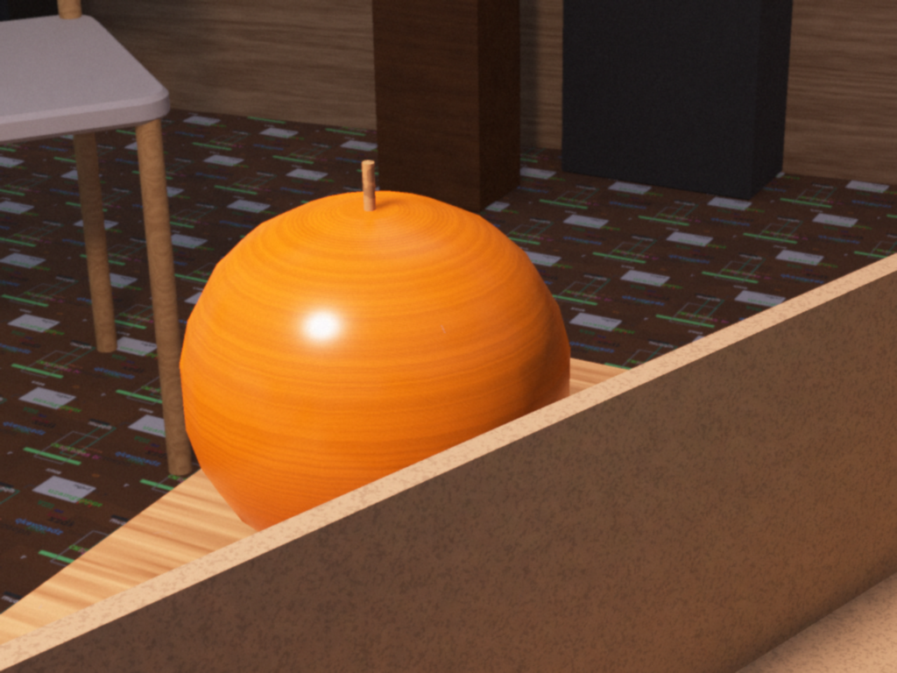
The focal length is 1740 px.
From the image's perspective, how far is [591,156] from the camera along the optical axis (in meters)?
2.968

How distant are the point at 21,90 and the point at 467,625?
5.596 feet

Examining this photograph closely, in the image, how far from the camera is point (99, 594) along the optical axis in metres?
0.371

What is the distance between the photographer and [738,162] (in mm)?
2840

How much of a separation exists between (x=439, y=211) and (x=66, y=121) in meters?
1.528

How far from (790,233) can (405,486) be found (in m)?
2.528

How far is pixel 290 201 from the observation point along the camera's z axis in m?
2.898

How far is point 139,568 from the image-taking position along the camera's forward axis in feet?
1.247

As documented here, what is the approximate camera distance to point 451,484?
26.4 cm

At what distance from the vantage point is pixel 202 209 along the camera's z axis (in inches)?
113.03

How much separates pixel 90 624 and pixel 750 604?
149 millimetres

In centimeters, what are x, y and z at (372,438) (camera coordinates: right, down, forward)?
(-1.5, 2.0, 33.5)

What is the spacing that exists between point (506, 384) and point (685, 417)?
54mm

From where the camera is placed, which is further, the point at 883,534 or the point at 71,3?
the point at 71,3

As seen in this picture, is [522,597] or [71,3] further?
[71,3]

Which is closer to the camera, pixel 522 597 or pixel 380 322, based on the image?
pixel 522 597

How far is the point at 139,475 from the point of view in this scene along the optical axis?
204.6cm

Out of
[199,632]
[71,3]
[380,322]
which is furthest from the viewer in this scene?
[71,3]

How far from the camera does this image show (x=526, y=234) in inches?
107.86

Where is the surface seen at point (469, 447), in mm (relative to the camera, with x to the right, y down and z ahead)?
(3, 17, 269)

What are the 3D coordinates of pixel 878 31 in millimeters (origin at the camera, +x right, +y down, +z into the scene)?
(700, -496, 2829)

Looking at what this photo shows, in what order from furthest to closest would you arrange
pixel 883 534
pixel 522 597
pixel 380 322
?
pixel 883 534, pixel 380 322, pixel 522 597
